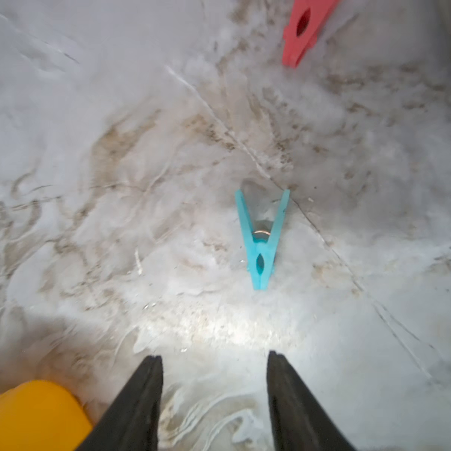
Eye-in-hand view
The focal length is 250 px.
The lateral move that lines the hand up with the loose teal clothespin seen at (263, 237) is 3 centimeters right.
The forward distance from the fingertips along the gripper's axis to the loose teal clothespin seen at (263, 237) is 7 centimeters.
